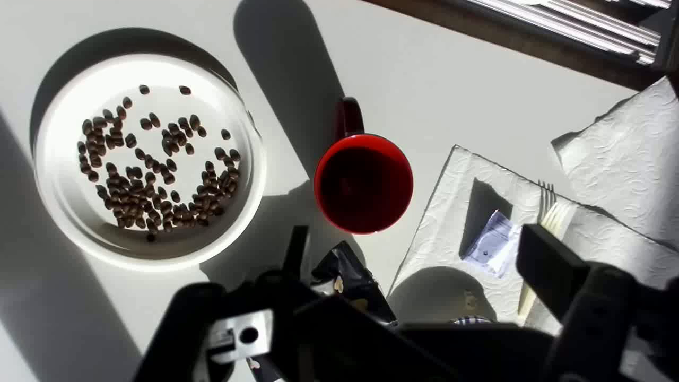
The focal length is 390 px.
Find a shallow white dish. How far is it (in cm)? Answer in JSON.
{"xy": [109, 81], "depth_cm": 39.2}
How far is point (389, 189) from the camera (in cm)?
37.7
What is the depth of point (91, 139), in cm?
40.0
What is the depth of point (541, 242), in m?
0.141
